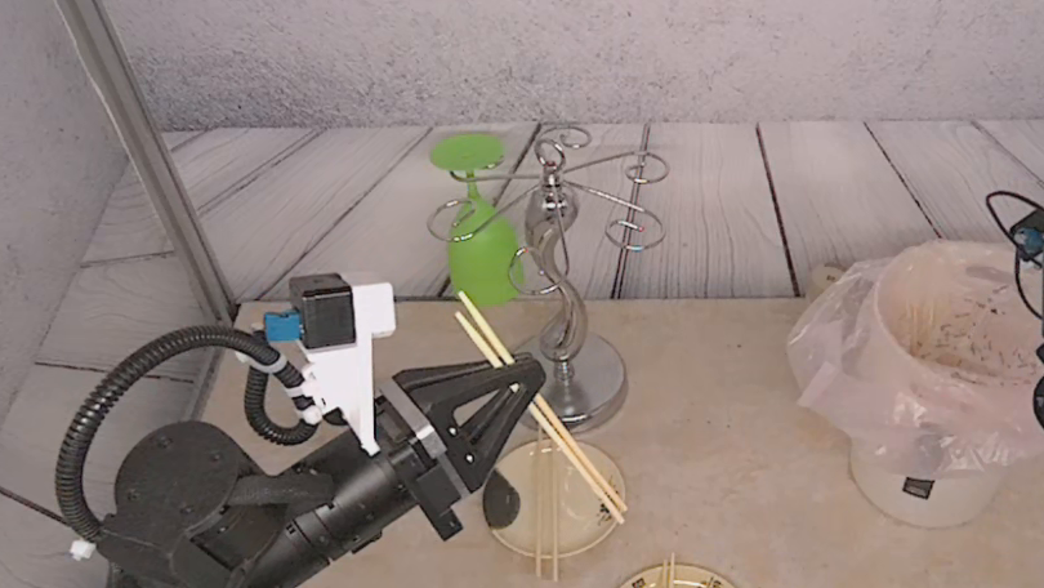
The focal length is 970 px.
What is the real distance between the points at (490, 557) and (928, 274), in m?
0.527
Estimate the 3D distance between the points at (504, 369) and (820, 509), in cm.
58.4
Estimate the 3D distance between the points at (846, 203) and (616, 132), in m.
0.290
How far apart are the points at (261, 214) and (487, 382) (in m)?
0.746
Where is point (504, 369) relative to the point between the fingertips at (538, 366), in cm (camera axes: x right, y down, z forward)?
-1.7, 0.2, -1.7
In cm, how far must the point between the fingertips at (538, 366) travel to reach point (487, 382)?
3.5
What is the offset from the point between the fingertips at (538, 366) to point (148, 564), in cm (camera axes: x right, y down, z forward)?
-15.5, 8.7, -14.4
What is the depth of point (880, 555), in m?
1.015
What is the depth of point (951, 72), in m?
1.035
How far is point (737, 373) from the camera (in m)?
1.175
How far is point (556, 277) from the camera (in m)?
1.019
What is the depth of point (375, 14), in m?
0.983
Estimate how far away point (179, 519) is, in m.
0.428
